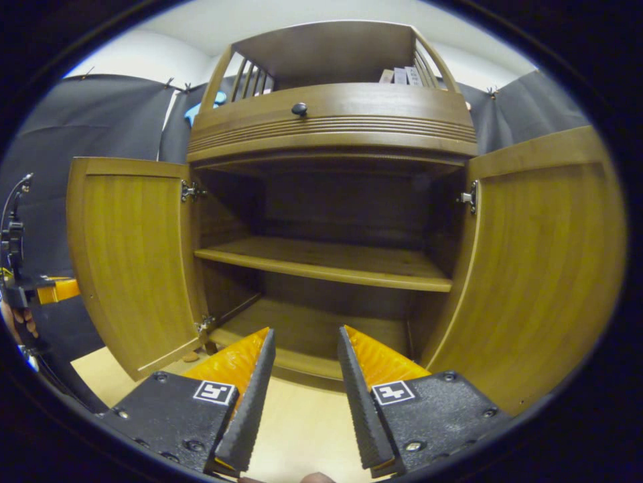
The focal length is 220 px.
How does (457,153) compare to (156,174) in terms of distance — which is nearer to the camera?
(457,153)

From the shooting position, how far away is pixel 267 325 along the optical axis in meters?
0.60

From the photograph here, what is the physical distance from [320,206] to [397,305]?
1.430ft

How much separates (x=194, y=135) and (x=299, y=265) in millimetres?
394

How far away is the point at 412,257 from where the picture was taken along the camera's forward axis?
1.544 ft

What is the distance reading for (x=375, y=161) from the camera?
0.34 metres

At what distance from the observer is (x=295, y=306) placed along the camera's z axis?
0.73 meters

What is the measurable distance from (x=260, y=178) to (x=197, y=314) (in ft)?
1.60

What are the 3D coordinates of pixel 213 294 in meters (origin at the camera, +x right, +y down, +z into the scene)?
(-0.288, 0.162, 0.508)

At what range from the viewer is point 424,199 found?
0.56 metres

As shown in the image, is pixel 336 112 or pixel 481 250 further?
pixel 336 112

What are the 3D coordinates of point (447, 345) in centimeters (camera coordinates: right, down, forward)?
(20.7, 18.5, 26.5)

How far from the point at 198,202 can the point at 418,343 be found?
0.62m

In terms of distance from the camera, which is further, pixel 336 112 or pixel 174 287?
pixel 174 287

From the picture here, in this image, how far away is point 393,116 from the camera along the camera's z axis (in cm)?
26.4

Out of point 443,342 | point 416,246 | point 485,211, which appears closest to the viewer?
point 485,211

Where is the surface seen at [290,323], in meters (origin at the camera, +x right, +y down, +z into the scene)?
(-0.093, 0.288, 0.616)

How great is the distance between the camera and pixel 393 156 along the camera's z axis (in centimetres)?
28.9

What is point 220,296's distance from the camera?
54.1cm

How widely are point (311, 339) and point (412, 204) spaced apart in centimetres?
51.4

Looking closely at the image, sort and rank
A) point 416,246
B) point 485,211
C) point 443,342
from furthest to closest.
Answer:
point 416,246 → point 443,342 → point 485,211

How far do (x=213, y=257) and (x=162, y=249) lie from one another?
113 millimetres

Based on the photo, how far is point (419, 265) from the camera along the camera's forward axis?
0.41 meters
